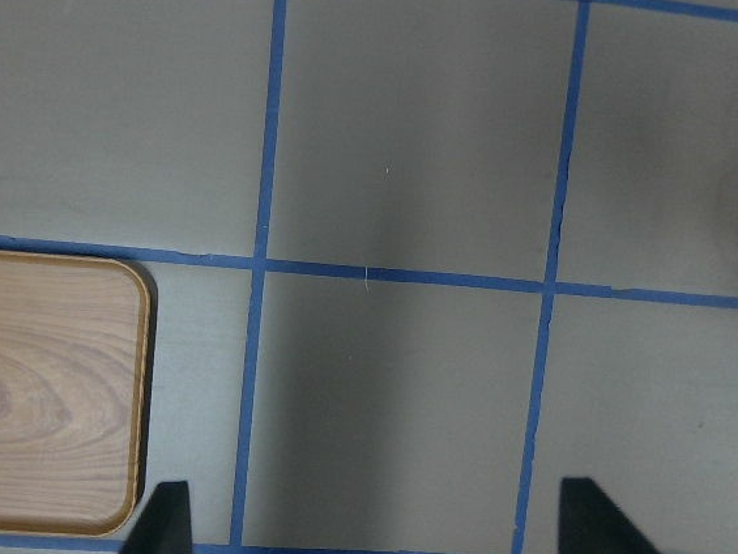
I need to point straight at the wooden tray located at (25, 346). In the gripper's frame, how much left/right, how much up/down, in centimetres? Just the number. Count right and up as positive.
[-24.7, -3.1]
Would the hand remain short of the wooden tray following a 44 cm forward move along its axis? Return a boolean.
false
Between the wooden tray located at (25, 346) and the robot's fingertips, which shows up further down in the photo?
the robot's fingertips
